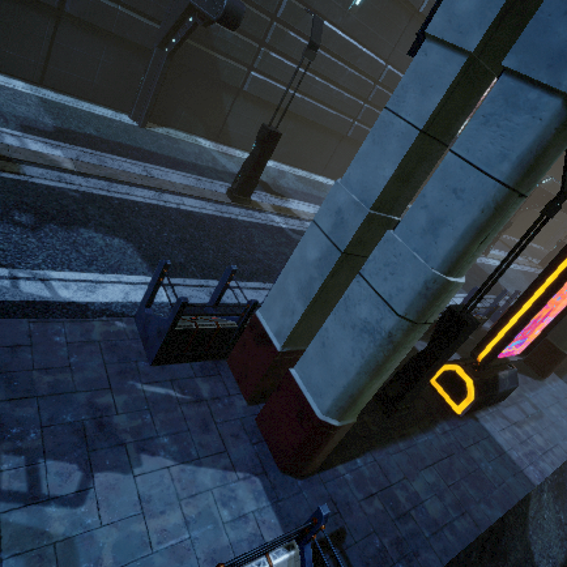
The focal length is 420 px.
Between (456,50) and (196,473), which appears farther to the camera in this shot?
(196,473)

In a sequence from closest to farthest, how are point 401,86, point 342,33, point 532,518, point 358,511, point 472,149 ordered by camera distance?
point 472,149 → point 401,86 → point 358,511 → point 532,518 → point 342,33

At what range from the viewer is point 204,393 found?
6.61m

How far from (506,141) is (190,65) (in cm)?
1289

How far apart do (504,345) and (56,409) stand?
25.6 feet

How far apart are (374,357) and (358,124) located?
16521 millimetres

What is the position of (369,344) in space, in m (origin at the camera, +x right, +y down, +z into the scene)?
(1.03, 0.69, 4.96)

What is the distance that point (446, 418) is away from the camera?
29.7 feet

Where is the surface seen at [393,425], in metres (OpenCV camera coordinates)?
(2.12, 2.63, 8.07)

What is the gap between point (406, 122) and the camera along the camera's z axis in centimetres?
468

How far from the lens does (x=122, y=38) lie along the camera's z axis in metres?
12.5

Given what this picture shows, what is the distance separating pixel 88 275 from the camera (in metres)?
7.42

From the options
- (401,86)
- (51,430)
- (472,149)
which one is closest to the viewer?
(472,149)

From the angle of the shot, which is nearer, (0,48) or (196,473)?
(196,473)

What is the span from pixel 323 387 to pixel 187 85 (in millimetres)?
12876

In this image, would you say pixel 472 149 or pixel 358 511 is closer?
pixel 472 149

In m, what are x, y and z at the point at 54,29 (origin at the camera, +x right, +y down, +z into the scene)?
(-6.58, -7.40, 11.96)

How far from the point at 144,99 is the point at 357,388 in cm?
1248

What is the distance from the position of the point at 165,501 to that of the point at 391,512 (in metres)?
3.36

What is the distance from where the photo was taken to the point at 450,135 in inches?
190

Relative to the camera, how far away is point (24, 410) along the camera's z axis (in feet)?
17.2

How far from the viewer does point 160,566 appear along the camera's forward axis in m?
4.68

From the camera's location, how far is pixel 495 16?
3.84m
